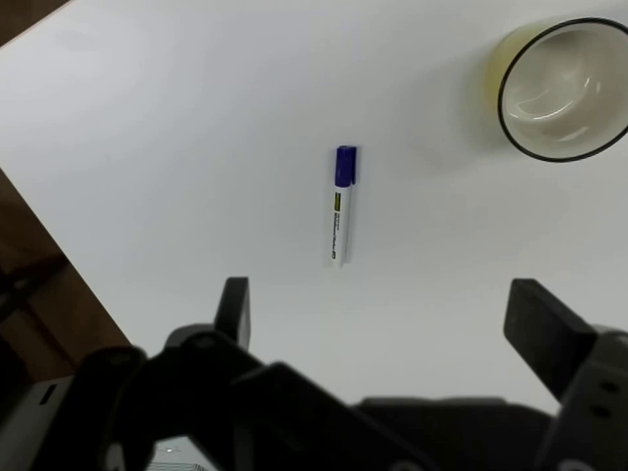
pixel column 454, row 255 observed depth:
51 cm
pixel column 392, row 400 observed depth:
61 cm
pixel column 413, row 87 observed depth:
44 cm
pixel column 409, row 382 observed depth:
59 cm
